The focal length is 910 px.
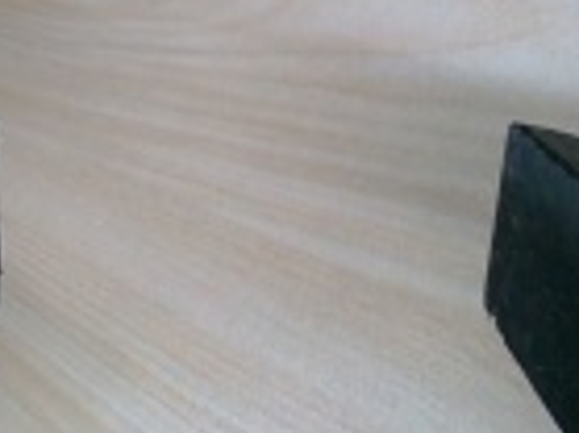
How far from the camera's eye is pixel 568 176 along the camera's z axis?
0.295 ft

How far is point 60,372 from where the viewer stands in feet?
0.698

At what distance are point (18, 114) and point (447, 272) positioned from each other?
13.9 centimetres

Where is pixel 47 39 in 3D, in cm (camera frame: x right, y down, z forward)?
(-6.8, -5.0, 24.6)

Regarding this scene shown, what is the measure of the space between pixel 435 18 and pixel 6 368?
135 mm

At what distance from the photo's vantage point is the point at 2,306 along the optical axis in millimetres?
232

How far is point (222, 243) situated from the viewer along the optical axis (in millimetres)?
190

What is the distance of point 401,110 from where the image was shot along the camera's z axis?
171 millimetres

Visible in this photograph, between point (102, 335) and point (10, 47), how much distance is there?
0.100 meters

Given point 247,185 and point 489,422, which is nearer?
point 489,422

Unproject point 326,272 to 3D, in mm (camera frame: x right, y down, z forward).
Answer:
(6, 10, 173)

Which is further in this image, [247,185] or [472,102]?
[247,185]

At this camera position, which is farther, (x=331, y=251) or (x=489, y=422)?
(x=331, y=251)

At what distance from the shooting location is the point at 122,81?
0.726ft

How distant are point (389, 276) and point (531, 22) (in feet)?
0.164

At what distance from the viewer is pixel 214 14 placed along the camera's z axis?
206 millimetres

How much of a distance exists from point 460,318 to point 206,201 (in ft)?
0.207

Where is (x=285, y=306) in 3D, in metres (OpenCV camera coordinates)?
(-0.001, 0.017, 0.178)

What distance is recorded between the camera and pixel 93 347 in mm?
207

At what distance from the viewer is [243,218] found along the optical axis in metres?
0.188

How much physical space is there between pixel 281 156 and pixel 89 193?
5.9cm
